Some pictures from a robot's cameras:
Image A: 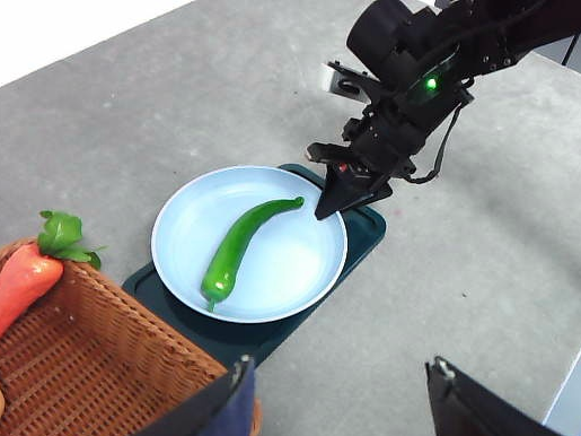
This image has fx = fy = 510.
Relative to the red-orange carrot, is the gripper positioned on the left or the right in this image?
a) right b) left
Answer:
a
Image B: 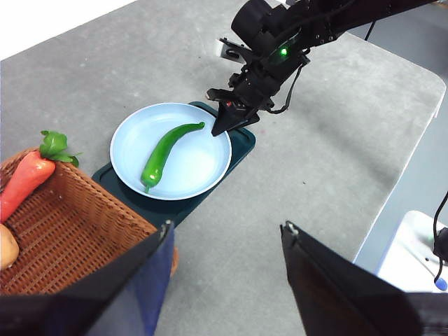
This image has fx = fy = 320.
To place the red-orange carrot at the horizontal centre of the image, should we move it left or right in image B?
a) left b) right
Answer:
b
